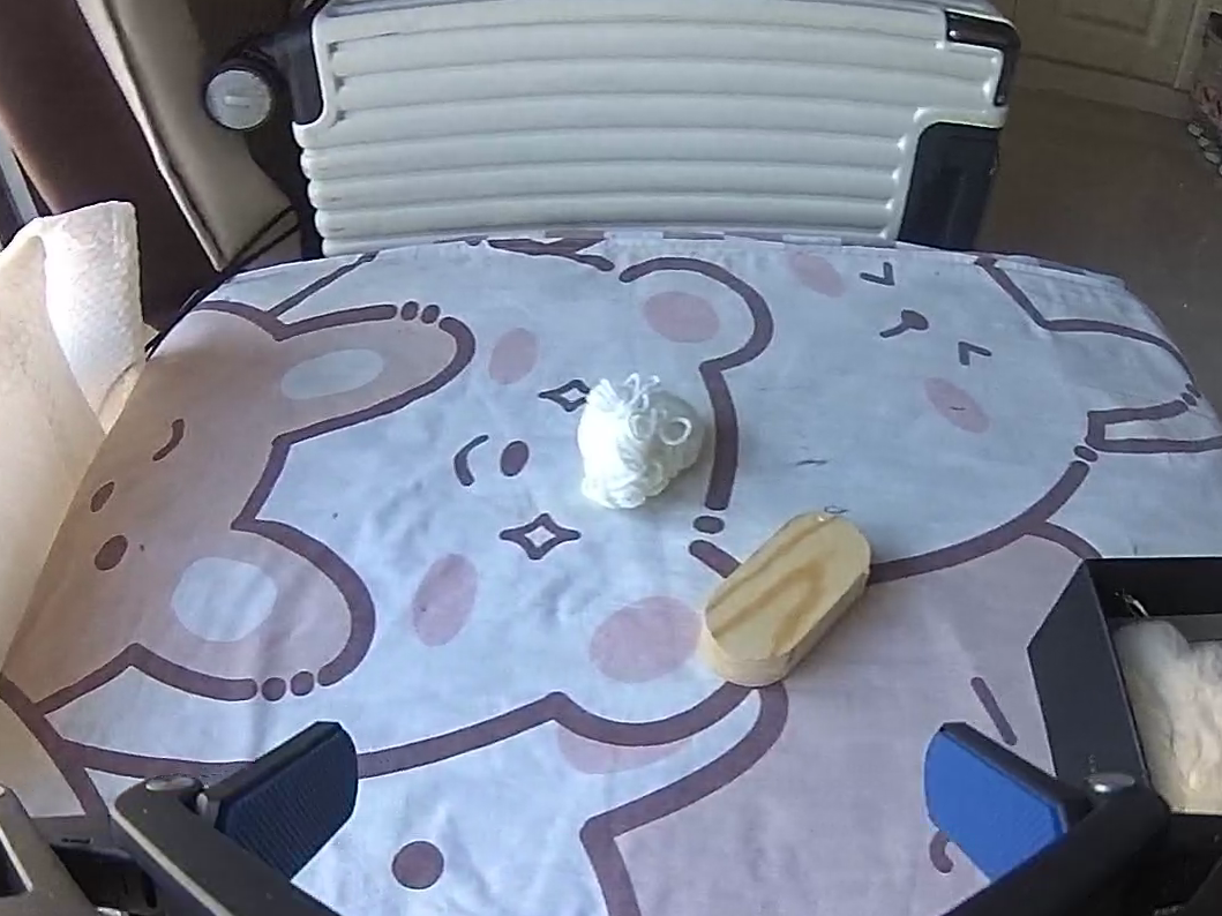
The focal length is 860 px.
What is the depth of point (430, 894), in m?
0.307
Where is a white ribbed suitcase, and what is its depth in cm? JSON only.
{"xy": [569, 81], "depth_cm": 48.6}
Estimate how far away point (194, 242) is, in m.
0.547
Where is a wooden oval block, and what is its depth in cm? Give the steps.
Location: (761, 623)
Endpoints: (745, 560), (822, 636)
Apparent size = sqrt((822 - 745)^2 + (636 - 560)^2) = 108 px
True size ≈ 4.8 cm
Distance from the camera = focal length * true size / apparent size = 860 * 4.8 / 108 = 38.2 cm
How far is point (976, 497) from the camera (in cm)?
43.0
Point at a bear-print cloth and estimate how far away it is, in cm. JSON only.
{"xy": [331, 508], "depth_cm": 42.8}
